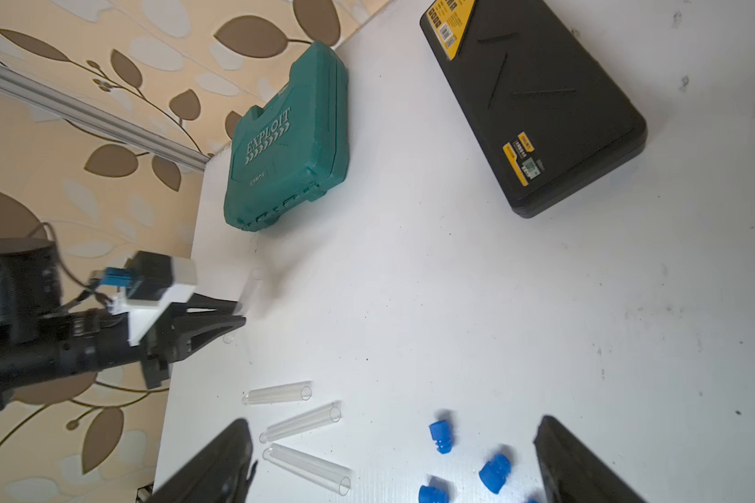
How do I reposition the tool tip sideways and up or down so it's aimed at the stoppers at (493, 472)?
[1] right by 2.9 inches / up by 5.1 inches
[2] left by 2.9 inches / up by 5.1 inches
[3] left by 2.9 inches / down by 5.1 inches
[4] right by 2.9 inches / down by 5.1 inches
4
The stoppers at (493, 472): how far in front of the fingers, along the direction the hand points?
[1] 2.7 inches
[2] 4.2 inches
1
